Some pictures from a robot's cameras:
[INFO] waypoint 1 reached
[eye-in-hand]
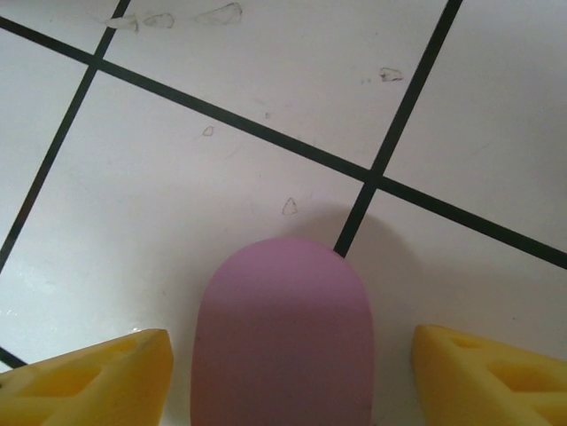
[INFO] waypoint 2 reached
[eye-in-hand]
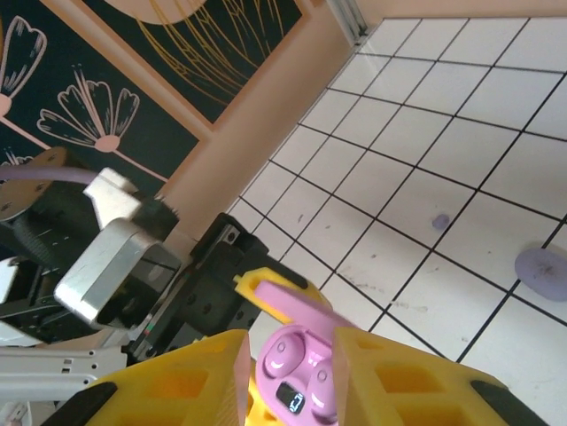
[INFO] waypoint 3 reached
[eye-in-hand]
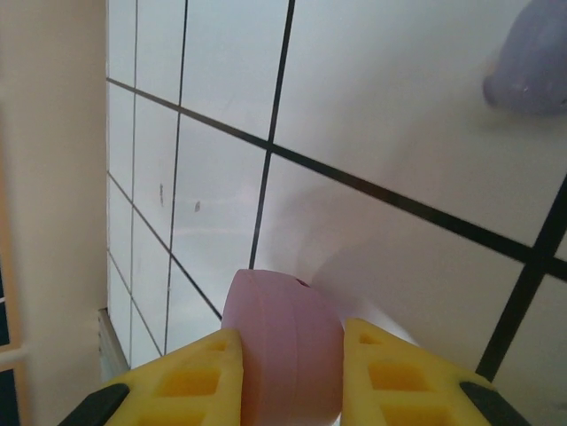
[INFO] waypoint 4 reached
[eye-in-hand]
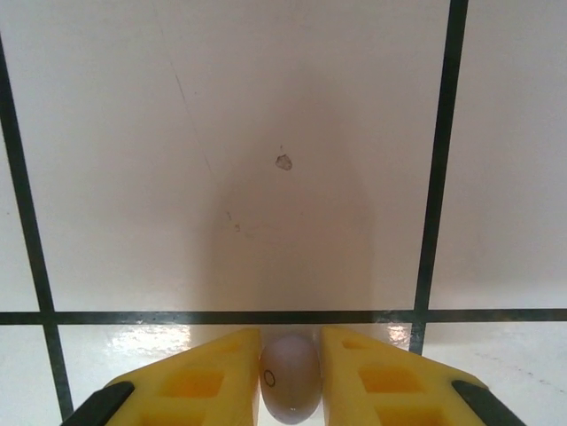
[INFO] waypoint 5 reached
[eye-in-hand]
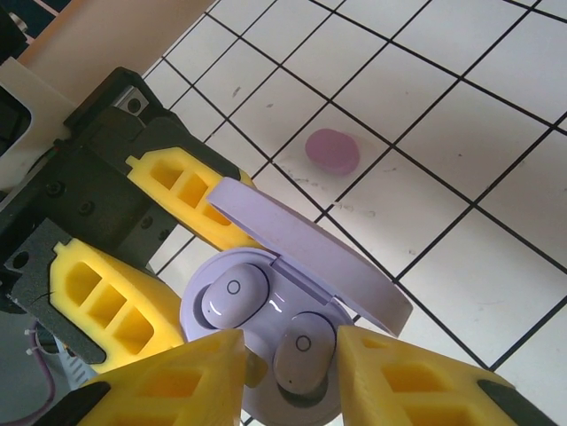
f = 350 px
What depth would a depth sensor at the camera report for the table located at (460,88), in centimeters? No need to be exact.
It's about 36 cm away.
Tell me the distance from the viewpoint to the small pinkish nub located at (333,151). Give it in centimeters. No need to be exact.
Its depth is about 37 cm.
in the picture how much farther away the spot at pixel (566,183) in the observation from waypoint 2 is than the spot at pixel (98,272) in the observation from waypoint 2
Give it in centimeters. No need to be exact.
Around 26 cm deeper.
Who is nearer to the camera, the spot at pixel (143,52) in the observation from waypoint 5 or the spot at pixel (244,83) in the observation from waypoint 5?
It looks like the spot at pixel (244,83) in the observation from waypoint 5 is nearer.
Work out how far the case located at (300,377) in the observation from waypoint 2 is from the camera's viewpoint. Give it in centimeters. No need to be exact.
About 15 cm from the camera.
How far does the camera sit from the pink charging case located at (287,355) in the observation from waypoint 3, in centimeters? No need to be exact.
The camera is 8 cm from the pink charging case located at (287,355) in the observation from waypoint 3.
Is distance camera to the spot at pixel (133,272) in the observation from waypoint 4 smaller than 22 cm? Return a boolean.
True
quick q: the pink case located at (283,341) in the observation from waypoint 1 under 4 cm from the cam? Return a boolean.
False
